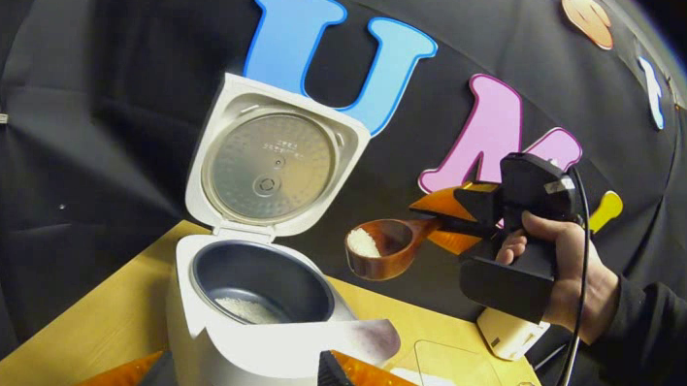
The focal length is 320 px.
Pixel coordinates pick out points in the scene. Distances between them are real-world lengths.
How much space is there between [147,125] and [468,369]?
852mm

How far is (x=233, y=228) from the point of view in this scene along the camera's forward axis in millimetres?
450

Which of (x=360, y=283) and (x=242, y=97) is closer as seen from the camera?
(x=242, y=97)

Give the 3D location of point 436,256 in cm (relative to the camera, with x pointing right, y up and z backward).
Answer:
(23.3, -16.6, -72.6)

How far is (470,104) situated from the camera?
1.810 ft

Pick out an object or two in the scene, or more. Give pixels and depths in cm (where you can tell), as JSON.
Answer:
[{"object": "clear tray", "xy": [454, 367]}, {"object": "wooden spoon", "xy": [382, 248]}, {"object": "white rice cooker", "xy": [251, 361], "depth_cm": 19.8}]

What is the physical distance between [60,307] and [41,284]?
11.2 cm

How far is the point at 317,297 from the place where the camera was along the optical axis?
42.6 centimetres

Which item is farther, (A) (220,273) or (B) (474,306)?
(B) (474,306)

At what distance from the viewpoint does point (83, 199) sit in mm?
527

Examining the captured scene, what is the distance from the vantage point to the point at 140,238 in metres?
0.679

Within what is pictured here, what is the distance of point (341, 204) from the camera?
64.2 centimetres

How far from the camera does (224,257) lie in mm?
423

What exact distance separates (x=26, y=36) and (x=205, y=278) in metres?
0.645

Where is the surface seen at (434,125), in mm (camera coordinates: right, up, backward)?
(179, 145, -570)

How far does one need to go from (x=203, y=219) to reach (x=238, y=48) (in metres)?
0.352

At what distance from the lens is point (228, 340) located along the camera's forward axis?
0.673ft

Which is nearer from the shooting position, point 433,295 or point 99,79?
point 99,79
